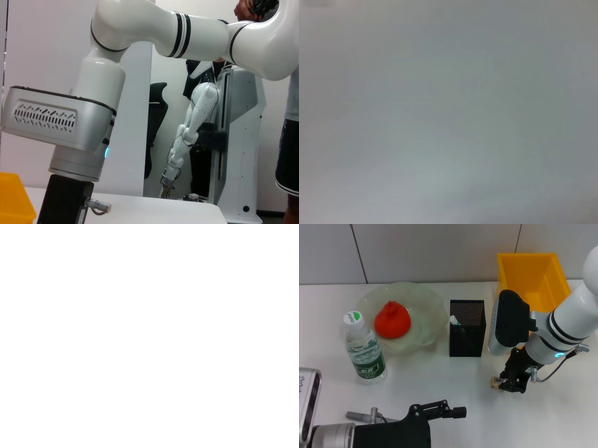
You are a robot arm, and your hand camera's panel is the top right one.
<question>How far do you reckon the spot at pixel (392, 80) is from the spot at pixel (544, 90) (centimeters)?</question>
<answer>Around 8.0 centimeters.</answer>
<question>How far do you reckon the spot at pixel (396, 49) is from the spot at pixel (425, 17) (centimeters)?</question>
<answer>Around 2.5 centimeters.</answer>
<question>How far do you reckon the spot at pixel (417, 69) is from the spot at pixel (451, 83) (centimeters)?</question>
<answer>Around 1.9 centimeters.</answer>
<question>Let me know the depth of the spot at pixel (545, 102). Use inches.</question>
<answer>Around 8.6 inches.</answer>
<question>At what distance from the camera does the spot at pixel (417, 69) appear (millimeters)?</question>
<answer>Around 221 millimeters.</answer>
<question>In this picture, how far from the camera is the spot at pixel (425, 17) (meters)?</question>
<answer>Around 0.233 meters.</answer>
